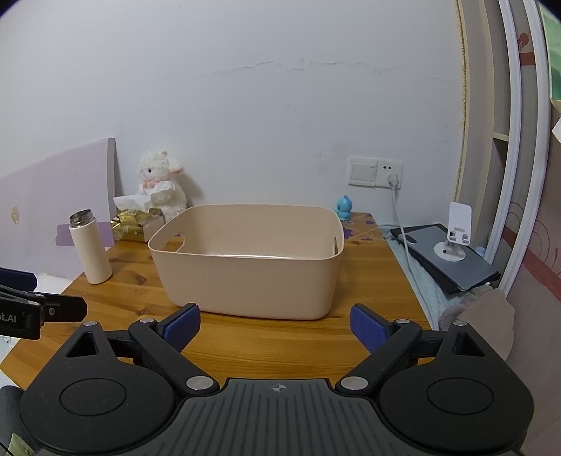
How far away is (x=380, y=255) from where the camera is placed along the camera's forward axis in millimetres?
563

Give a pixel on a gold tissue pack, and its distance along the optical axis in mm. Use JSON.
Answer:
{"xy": [134, 223], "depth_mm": 625}

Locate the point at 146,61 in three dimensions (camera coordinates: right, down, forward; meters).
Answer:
(-0.432, -0.585, 0.597)

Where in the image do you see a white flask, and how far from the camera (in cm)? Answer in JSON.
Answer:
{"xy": [90, 247], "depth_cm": 42.6}

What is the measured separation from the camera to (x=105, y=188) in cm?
72.7

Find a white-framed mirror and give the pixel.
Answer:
(519, 140)

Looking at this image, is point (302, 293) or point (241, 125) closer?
point (302, 293)

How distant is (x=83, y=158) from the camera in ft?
2.308

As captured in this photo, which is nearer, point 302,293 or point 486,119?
point 302,293

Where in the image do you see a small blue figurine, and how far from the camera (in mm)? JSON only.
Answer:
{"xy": [343, 208], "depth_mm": 718}

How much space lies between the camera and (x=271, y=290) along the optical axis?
34.7 centimetres

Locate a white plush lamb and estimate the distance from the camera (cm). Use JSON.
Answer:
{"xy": [161, 184], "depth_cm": 68.1}

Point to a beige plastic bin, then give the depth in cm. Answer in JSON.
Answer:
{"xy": [245, 276], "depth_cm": 33.6}

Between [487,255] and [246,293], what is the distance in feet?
2.434

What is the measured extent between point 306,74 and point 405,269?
59.7 centimetres

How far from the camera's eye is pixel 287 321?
0.385m

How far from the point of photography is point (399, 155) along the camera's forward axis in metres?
0.712

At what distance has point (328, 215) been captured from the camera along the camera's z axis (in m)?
0.473

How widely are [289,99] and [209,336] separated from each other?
0.639 m

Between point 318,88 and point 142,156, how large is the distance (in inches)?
21.61

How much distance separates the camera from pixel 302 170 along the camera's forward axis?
76.0 cm

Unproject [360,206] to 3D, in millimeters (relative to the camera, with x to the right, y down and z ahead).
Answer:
(251, -123, 801)

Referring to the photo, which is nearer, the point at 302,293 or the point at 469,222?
the point at 302,293
